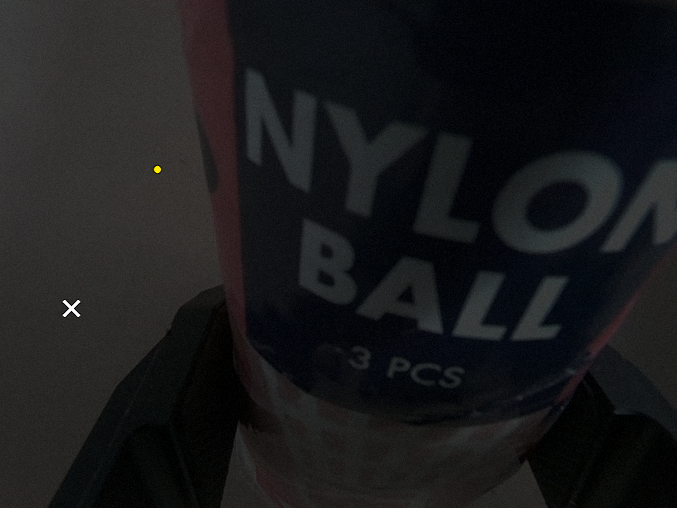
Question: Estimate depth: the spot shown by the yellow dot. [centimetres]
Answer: Estimated at 14.0 cm.

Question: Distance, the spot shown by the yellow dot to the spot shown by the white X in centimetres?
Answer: It's about 5.1 cm.

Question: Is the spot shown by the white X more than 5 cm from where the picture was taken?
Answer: yep

